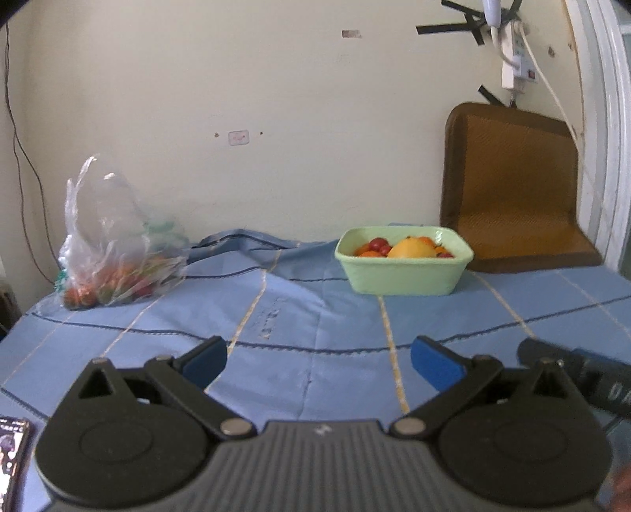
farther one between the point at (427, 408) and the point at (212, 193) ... The point at (212, 193).
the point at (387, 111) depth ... 17 in.
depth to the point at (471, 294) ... 13 in.
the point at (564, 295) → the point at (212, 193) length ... 23 in.
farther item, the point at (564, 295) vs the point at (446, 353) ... The point at (564, 295).
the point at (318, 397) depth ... 9 in.
